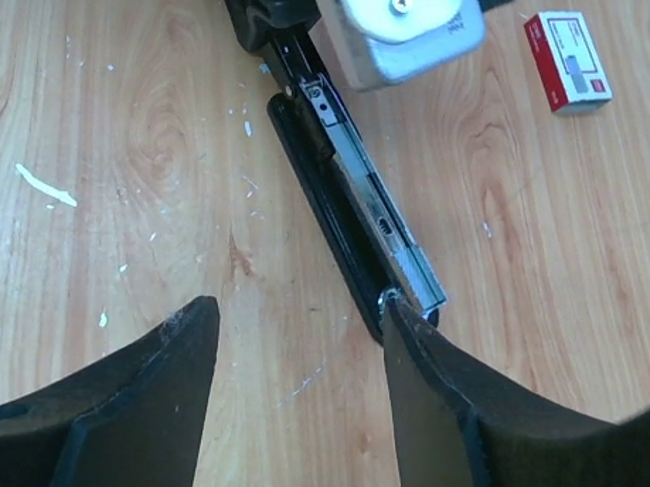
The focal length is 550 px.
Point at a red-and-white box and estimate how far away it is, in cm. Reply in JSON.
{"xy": [577, 88], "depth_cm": 35.8}
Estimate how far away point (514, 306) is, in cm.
32.1
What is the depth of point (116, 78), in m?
0.291
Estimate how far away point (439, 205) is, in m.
0.325
